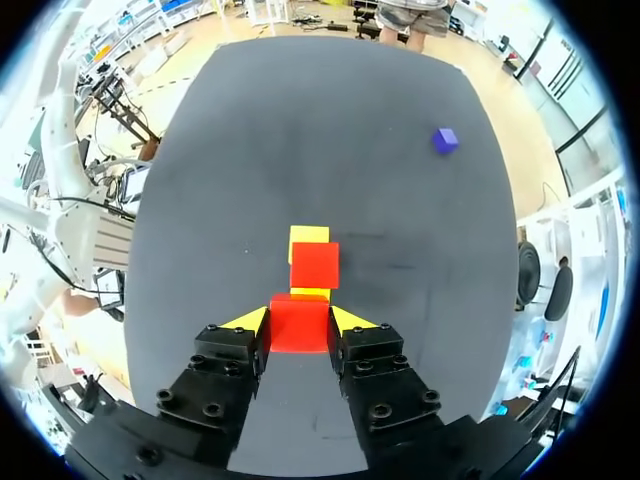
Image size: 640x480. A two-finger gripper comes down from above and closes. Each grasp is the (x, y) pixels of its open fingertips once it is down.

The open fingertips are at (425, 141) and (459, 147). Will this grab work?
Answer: Yes

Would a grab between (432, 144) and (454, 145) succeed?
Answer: Yes

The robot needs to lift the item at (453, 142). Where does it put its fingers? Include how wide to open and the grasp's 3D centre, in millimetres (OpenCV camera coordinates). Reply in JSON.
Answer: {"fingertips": [[437, 124], [449, 163]], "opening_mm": 79, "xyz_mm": [222, -146, 269]}

